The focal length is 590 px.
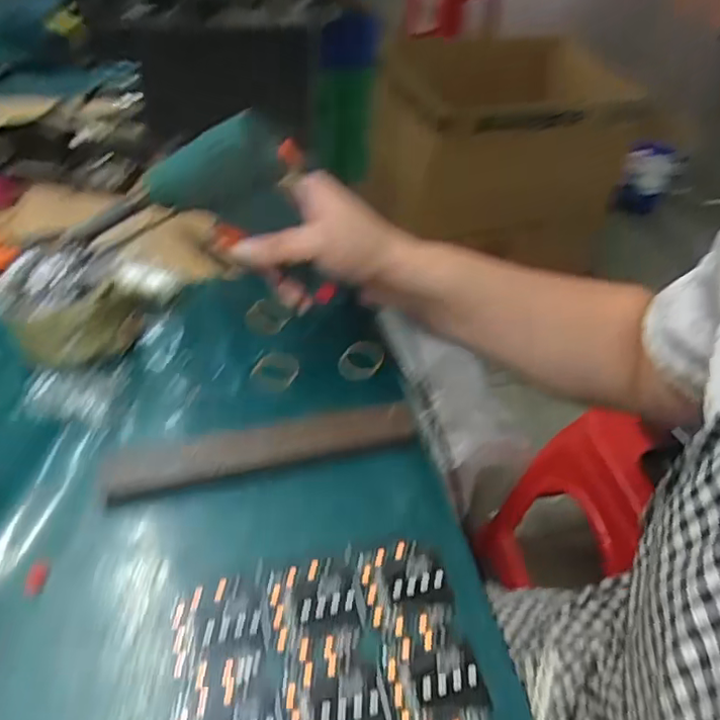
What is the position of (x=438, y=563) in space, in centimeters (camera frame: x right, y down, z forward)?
(4.8, 12.4, 35.9)

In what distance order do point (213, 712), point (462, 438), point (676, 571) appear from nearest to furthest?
point (676, 571)
point (213, 712)
point (462, 438)

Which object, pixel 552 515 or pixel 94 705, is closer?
pixel 94 705

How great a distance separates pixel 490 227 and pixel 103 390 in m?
1.247

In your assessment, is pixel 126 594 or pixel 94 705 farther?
pixel 126 594

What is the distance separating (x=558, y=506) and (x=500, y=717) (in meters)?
0.908

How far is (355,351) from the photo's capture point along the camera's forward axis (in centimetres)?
48.0

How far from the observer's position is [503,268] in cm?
42.6

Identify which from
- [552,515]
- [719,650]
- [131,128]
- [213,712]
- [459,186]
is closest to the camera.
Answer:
[719,650]

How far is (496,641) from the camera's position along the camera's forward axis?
1.083 ft

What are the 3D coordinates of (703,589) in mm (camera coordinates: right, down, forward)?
(132, 88, 228)

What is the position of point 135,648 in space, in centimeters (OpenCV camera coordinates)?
(-12.1, 15.5, 31.8)

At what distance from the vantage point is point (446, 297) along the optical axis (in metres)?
0.417

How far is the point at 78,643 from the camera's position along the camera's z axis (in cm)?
31.6

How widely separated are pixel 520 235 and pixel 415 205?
40.7cm

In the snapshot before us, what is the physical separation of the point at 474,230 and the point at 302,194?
3.801ft

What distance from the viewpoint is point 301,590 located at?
0.342m

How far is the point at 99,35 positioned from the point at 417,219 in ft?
2.664

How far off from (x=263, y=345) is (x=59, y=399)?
6.06 inches

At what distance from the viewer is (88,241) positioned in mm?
425

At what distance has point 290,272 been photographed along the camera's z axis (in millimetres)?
395

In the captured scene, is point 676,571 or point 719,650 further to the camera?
point 676,571

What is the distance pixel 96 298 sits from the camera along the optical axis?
0.427 meters
